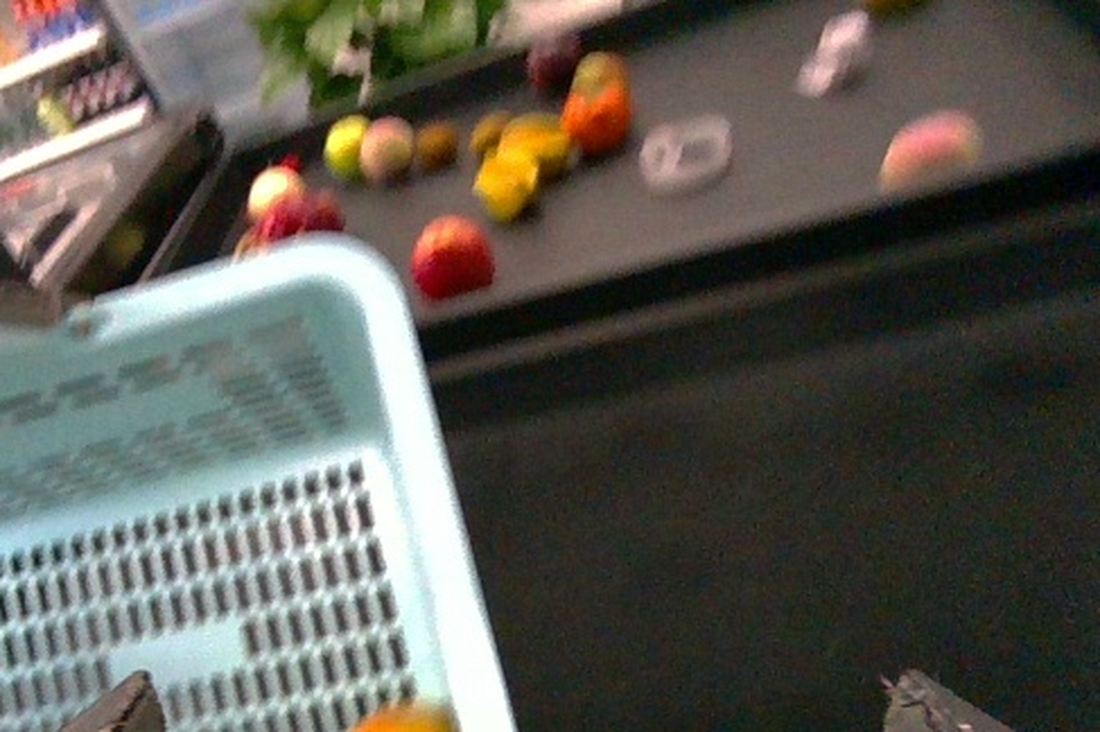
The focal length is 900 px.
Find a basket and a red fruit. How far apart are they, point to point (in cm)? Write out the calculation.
Basket: at (188, 482), depth: about 54.2 cm
Red fruit: at (455, 260), depth: about 97.8 cm
Gap in the image plane: about 29.9 cm
Depth gap = 97.8 - 54.2 = 43.6 cm
Straight-line distance = sqrt(gap in the image plane^2 + depth gap^2) = sqrt(29.9^2 + 43.6^2) = 52.9 cm
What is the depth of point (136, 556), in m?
0.549
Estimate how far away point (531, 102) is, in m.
1.356
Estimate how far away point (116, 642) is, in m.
0.544
